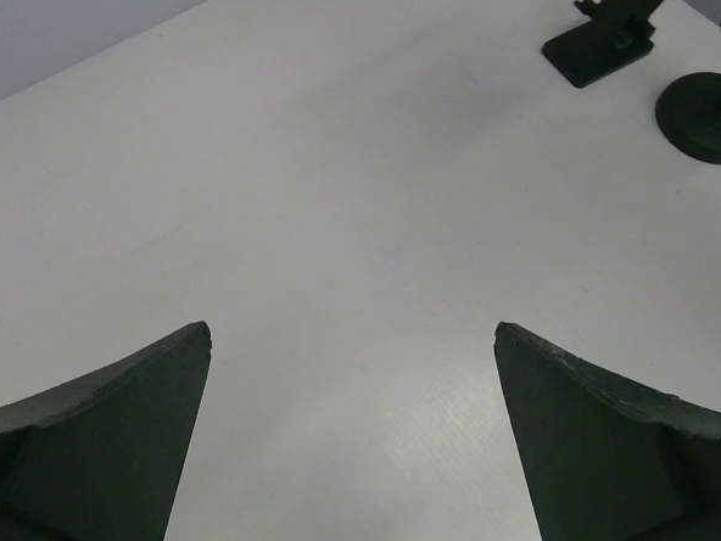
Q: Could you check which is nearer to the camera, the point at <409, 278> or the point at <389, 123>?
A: the point at <409, 278>
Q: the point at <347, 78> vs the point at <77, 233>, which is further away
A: the point at <347, 78>
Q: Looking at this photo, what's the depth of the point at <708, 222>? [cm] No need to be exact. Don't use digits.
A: forty-six centimetres
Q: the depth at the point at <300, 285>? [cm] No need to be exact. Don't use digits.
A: forty-three centimetres
